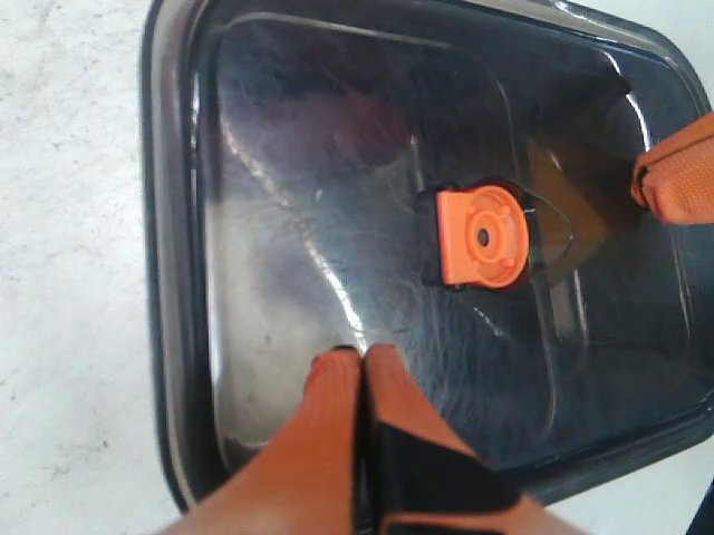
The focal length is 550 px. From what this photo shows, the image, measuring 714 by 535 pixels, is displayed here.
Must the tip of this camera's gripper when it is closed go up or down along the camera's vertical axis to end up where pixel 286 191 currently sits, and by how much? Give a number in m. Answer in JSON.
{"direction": "up", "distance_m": 0.050}

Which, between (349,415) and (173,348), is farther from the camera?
(173,348)

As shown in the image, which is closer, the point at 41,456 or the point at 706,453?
the point at 41,456

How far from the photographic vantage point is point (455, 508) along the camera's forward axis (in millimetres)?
62

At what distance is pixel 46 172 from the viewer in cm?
16.0

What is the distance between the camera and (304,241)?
0.618 ft

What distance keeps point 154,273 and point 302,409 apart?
99 millimetres

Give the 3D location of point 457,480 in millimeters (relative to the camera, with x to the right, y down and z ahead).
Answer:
(13, 30, 69)

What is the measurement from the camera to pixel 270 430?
0.174 m

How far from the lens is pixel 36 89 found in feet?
0.530

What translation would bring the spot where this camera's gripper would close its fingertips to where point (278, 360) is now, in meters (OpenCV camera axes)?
(-0.027, 0.006, 0.058)

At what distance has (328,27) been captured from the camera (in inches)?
8.10

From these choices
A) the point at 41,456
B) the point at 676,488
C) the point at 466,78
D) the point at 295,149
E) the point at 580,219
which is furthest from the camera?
the point at 676,488

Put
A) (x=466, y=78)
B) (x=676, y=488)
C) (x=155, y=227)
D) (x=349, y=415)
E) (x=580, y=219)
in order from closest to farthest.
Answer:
(x=349, y=415) < (x=155, y=227) < (x=466, y=78) < (x=580, y=219) < (x=676, y=488)

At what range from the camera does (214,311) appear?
0.171 m

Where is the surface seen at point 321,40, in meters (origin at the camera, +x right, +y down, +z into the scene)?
(-0.012, -0.075, 0.203)

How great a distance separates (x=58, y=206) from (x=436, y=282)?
0.429 ft

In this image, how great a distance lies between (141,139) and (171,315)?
0.056m

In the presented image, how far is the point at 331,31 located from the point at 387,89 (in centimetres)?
3.0

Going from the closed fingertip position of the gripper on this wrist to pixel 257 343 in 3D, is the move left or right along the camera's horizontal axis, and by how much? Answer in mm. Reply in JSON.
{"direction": "left", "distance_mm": 33}

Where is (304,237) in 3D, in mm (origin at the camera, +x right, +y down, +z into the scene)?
(-18, -2, 189)

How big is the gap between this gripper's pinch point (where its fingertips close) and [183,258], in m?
0.078

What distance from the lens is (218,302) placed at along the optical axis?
0.172 metres

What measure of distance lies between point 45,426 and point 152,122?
94 millimetres

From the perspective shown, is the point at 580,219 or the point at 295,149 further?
the point at 580,219

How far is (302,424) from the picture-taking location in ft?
0.277

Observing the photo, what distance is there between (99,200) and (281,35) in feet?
0.278
